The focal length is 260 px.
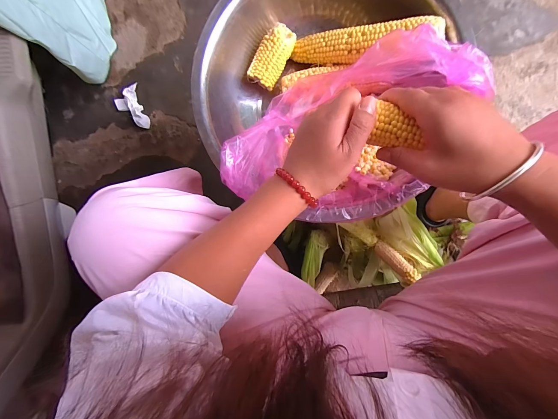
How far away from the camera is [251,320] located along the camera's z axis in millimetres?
322

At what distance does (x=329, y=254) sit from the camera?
0.66 m

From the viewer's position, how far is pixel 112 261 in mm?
267

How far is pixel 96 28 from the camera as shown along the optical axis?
23.88 inches

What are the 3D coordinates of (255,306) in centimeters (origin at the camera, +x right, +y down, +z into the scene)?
(-2.9, 12.2, 33.2)

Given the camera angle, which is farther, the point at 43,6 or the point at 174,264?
the point at 43,6

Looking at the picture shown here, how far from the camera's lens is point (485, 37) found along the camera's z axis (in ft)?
2.08

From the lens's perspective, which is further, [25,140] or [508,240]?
[25,140]

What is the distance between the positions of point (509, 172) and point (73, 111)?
38.63 inches

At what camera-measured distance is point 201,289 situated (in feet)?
0.79

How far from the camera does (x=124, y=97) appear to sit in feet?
2.39

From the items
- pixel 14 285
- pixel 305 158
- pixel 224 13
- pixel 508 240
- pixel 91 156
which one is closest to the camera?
pixel 305 158

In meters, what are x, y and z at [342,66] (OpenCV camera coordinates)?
(0.091, -0.204, 0.376)

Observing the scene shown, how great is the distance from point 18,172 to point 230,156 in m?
0.46

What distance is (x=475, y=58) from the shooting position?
0.925 feet

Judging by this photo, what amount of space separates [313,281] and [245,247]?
1.267 ft

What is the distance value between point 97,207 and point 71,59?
49.5 cm

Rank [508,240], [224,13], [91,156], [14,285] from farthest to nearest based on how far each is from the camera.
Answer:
[91,156] → [14,285] → [224,13] → [508,240]

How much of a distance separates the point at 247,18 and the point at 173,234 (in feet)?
1.13

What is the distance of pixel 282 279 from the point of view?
37.2 centimetres

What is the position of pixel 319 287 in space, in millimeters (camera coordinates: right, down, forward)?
(101, 197, 667)

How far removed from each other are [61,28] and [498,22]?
0.96 meters
